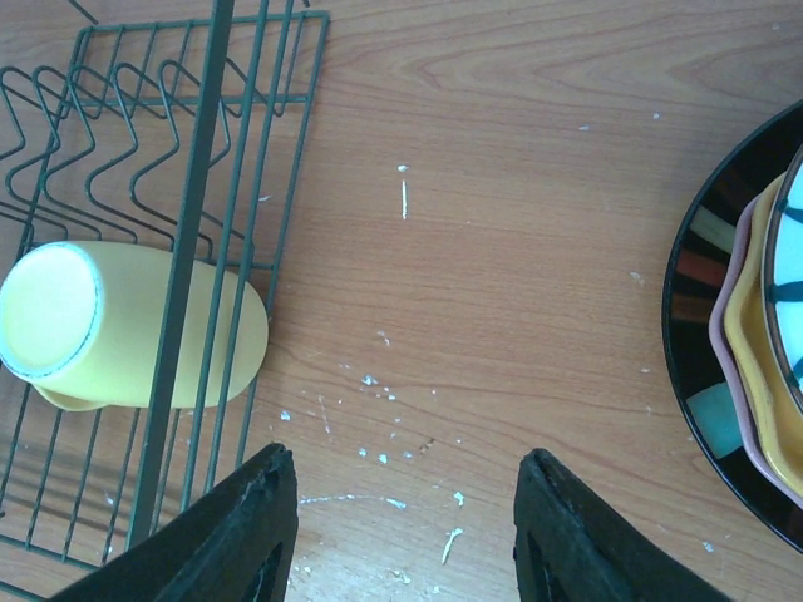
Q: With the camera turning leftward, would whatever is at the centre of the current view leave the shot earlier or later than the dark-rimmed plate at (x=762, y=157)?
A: later
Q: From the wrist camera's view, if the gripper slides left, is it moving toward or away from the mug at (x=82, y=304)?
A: toward
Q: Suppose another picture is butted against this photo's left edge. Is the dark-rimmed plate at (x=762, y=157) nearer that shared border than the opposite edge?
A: no
